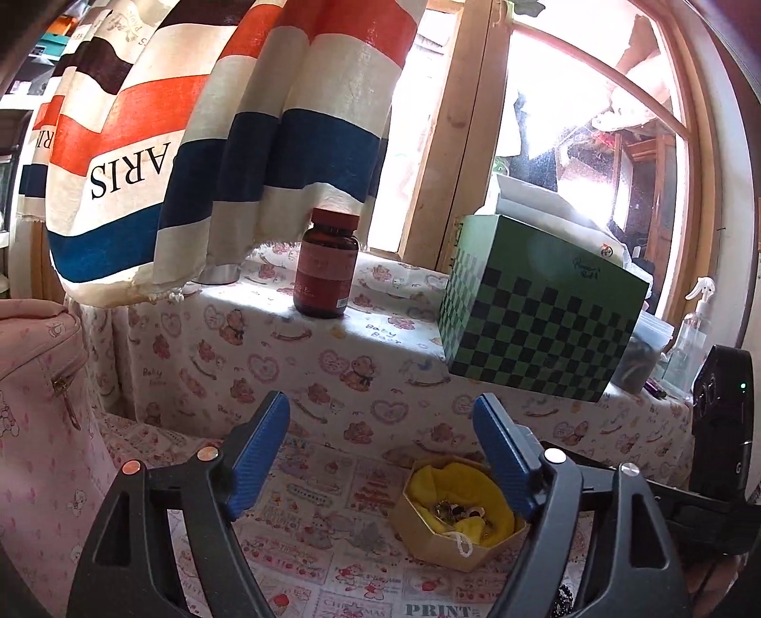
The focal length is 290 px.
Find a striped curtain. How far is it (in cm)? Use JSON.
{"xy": [213, 132], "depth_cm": 15.7}
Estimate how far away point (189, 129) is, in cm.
15.1
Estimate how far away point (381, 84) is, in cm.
19.2
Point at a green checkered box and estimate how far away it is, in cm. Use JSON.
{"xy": [542, 304], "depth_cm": 20.5}
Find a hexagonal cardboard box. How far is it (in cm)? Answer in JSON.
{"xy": [430, 542], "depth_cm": 17.3}
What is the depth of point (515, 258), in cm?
19.7
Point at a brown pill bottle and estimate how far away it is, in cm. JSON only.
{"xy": [327, 264], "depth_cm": 26.2}
